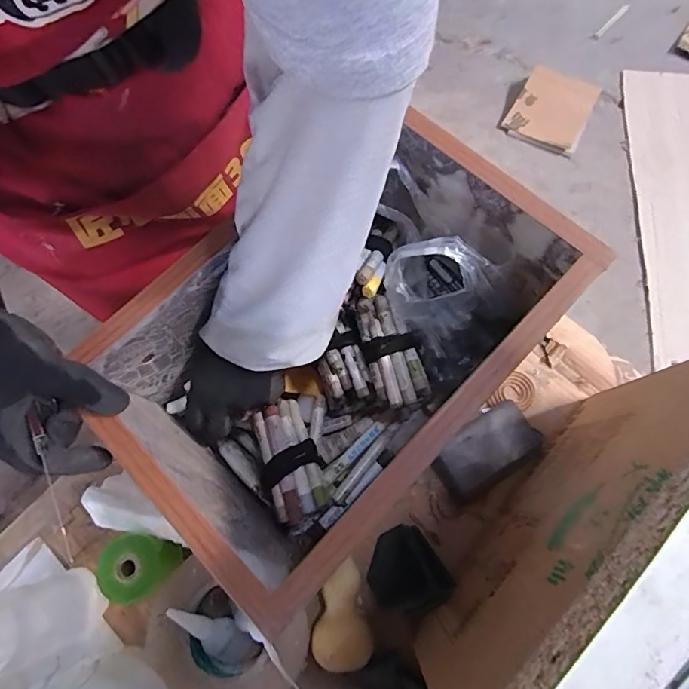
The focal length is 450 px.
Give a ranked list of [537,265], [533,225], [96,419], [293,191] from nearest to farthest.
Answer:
[293,191] → [96,419] → [533,225] → [537,265]

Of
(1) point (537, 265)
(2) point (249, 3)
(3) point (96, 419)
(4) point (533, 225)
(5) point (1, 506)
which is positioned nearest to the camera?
(2) point (249, 3)

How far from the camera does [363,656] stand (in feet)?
1.316

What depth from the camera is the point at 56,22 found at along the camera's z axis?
20.6cm

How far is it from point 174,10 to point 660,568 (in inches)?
14.87

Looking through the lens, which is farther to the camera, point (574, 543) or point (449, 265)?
point (449, 265)

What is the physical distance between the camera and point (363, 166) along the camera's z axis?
24.7cm

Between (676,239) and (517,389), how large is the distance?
1.019m

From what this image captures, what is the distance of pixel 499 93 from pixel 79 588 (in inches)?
61.38

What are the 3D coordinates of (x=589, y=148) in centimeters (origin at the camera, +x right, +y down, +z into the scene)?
(74.7, -59.5, 136.1)

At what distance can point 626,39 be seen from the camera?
140.1 cm

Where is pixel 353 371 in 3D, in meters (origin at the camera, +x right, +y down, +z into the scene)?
(0.009, 0.026, 0.439)

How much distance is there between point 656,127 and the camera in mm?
1279

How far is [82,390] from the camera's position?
0.960 feet

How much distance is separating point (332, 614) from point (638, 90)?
1.610 meters

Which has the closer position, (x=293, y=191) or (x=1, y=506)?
(x=293, y=191)

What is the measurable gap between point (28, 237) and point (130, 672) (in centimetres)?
40.2

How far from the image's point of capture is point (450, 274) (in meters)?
0.456

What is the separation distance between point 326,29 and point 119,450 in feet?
0.890

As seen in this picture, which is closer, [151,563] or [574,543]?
[574,543]

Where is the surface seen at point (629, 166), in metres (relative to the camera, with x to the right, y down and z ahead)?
(0.807, -0.504, 1.269)

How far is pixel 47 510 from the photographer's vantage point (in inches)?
18.91

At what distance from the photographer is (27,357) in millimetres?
273
